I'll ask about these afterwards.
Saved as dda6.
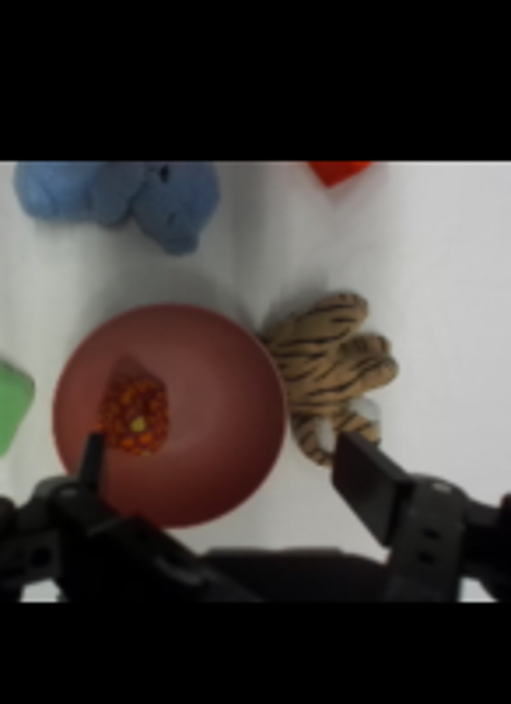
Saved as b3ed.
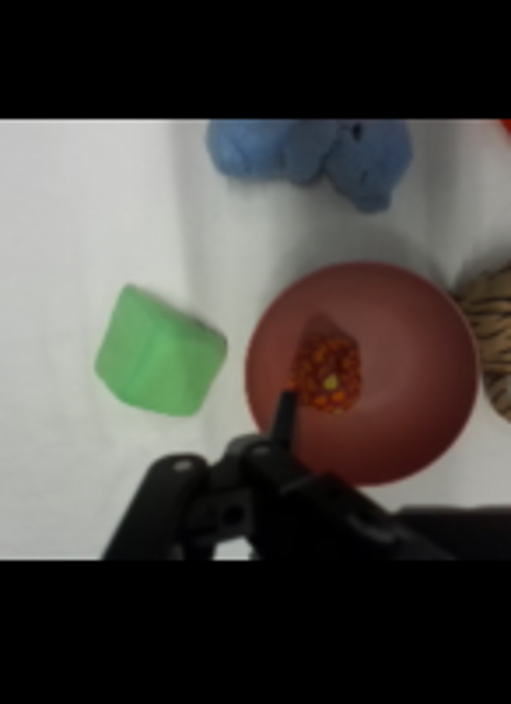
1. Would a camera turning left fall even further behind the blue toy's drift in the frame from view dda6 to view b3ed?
yes
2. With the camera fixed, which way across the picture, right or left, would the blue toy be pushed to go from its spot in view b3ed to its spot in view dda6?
left
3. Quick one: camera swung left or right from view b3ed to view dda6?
right
